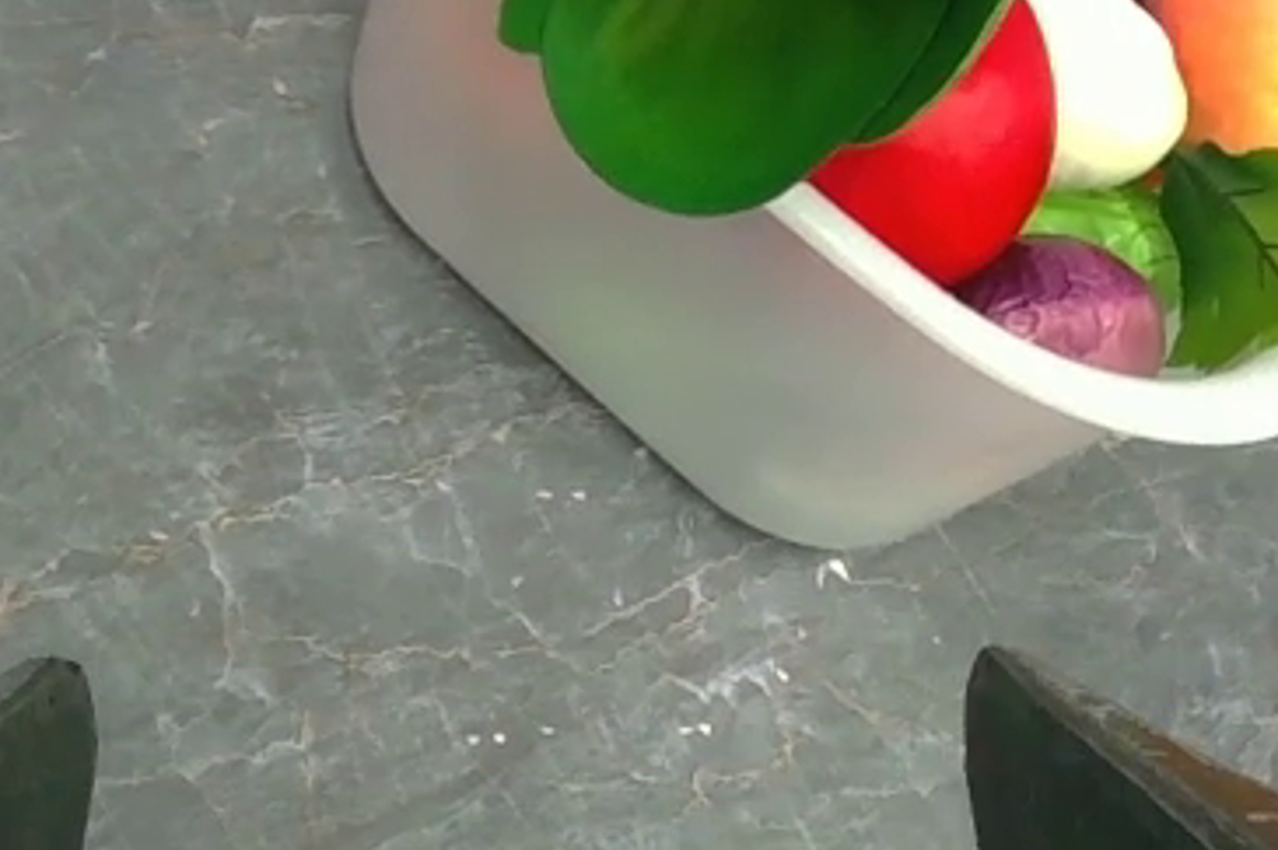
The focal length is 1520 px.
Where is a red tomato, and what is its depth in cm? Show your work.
Pixel: (936, 187)
Endpoints: (879, 237), (1051, 88)
Span in pixels = √((1051 − 879)² + (237 − 88)²) = 228 px
Actual span ≈ 5.1 cm
Distance from the camera = focal length × actual span ÷ span in pixels = 1520 × 5.1 ÷ 228 = 34.0 cm
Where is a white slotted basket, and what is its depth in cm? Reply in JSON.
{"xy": [831, 397], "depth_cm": 36.1}
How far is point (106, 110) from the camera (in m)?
0.43
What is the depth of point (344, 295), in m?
0.43
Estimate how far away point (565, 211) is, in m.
0.38
